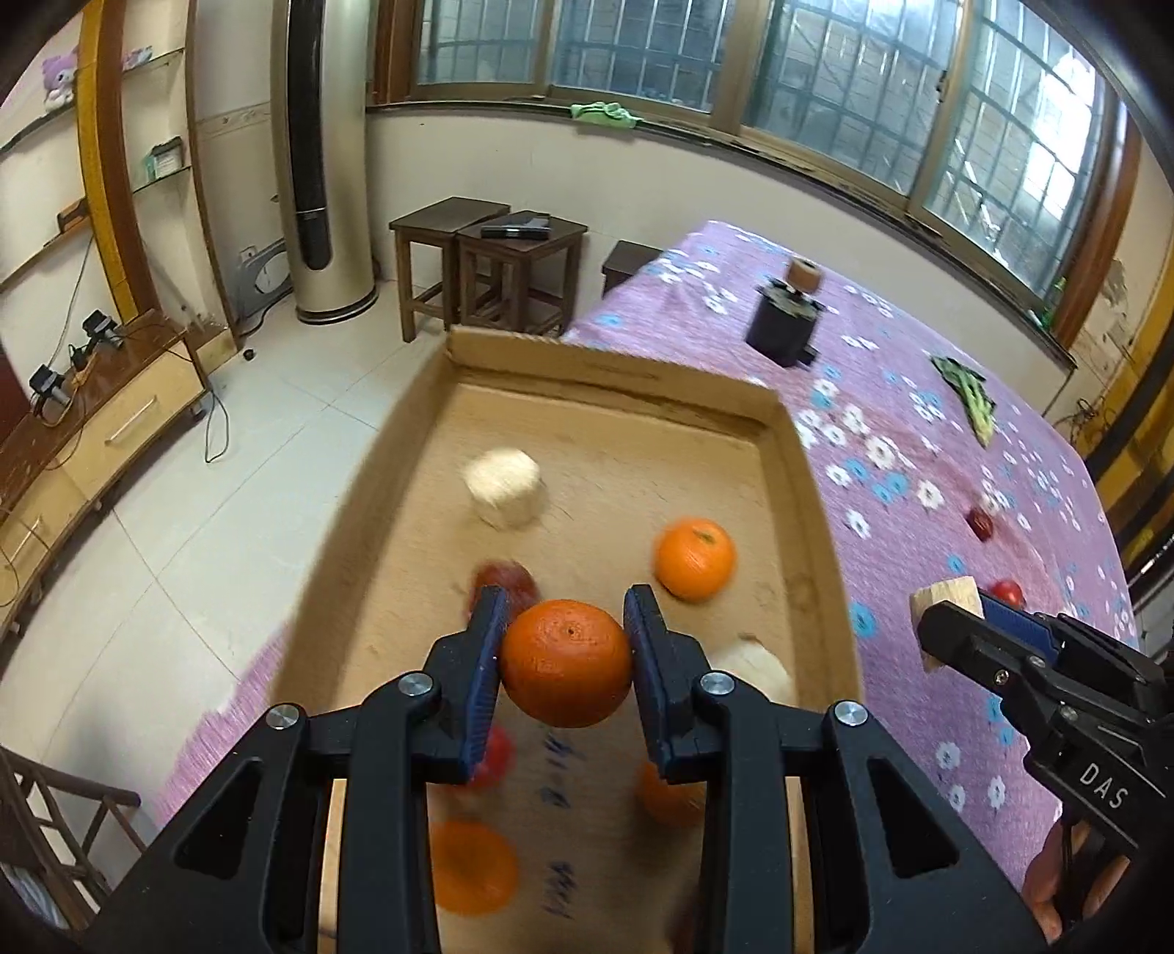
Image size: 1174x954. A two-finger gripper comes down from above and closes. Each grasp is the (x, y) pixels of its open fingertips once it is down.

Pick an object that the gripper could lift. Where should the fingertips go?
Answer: [[629, 569], [741, 578]]

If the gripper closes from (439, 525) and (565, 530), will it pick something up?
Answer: No

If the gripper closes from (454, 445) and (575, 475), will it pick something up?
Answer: No

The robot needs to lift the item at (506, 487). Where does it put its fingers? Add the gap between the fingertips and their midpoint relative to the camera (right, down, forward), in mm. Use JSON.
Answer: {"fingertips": [[443, 497], [564, 505]], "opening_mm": 55, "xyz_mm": [-28, 9, 204]}

